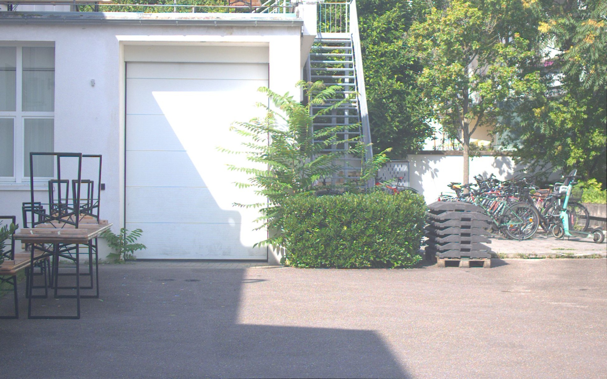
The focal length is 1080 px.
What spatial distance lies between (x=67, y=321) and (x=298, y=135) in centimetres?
807

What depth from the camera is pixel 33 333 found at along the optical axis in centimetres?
936

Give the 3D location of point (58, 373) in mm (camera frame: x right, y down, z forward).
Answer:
(-1694, 1303, 7543)

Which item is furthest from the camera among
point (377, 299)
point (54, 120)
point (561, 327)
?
point (54, 120)

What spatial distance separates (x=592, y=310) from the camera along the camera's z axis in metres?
11.9

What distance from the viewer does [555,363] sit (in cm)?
841

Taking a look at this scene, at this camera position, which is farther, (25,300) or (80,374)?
(25,300)

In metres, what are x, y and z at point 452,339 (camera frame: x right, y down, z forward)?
(1.32, 1.35, 9.50)

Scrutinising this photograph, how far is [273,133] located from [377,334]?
902cm

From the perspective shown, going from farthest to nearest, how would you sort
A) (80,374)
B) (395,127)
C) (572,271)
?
(395,127) > (572,271) > (80,374)

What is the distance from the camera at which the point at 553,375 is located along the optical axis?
7.94 metres

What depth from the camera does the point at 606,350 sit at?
9.06 metres

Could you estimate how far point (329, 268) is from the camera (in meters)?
15.9

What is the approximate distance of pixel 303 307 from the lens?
11534mm

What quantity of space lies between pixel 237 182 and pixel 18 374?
11160mm

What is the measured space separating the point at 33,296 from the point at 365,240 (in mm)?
5458

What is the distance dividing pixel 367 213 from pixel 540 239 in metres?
6.15

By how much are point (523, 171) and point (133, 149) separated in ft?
46.2

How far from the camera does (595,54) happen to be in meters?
24.0

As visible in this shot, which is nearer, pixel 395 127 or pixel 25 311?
pixel 25 311

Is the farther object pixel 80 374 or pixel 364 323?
pixel 364 323

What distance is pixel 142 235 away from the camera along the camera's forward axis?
18.3 m

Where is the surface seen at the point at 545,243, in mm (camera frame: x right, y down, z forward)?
(4540, 1064, 20126)
